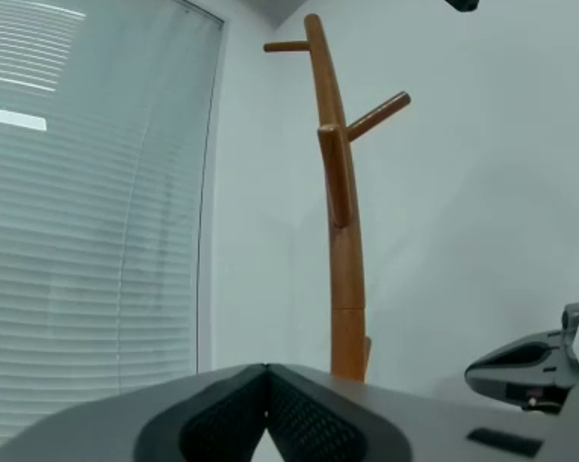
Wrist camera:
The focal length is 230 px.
Q1. From the camera, how far is the spot at pixel (150, 203)? No need to be exact.
A1. 411 millimeters

Q2. How much farther into the scene does the spot at pixel (439, 344) lie than the spot at pixel (298, 375)? No need to be exact.
A2. 297 millimeters

Q3. How far would I have to move to get from the spot at pixel (141, 230) to the spot at pixel (439, 344) in a straight line? No need to be exact.
A3. 631 millimeters

